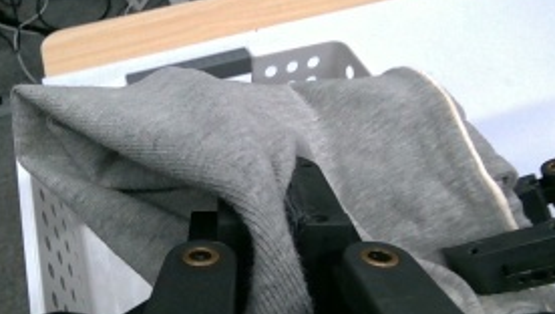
[request] How far into the scene is the garment at pixel column 149, row 143, counting from the camera (m)? Round it.
[reply] Maybe 0.10 meters.
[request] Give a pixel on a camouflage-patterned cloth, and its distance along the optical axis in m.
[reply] I don't see a camouflage-patterned cloth.
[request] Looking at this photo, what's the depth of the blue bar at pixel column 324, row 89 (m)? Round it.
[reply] I don't see the blue bar anywhere in the frame.
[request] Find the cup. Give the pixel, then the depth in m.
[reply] I'd need a view that shows the cup, and this one doesn't.
